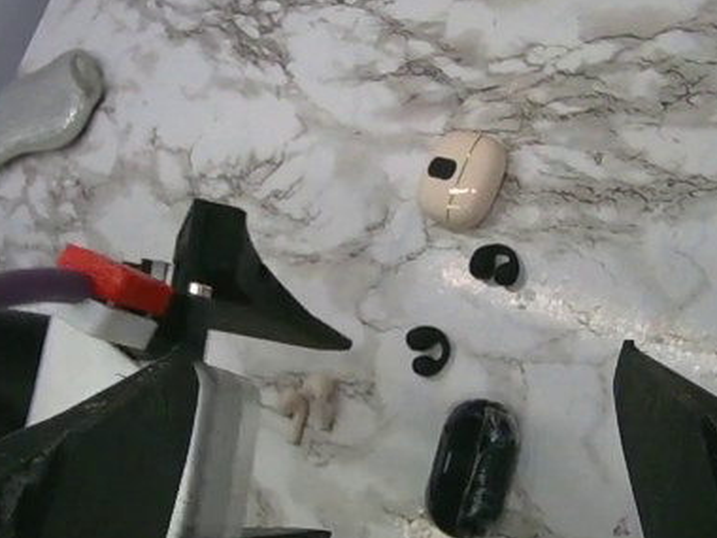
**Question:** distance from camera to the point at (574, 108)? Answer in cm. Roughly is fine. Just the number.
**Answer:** 39

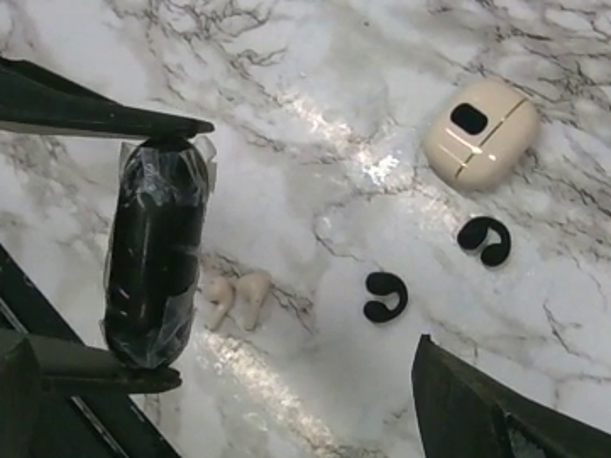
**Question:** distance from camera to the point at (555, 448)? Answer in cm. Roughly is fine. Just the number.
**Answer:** 9

